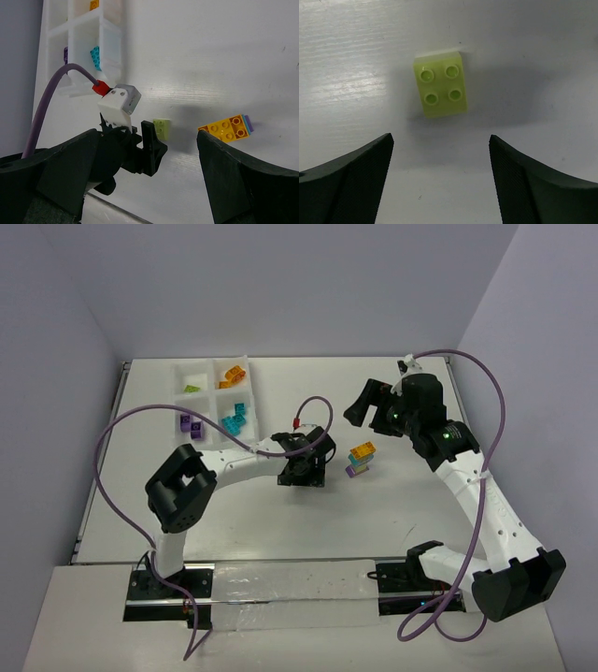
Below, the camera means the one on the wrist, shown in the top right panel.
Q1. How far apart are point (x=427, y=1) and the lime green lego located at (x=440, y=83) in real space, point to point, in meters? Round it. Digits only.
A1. 0.05

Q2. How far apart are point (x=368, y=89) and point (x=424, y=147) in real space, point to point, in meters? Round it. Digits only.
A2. 0.07

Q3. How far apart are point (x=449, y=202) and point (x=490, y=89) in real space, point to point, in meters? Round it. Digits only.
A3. 0.13

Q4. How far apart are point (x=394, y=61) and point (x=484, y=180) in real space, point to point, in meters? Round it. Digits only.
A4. 0.14

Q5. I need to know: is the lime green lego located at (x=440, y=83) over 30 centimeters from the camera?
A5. Nope.

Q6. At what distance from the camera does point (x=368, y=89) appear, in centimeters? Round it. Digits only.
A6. 15

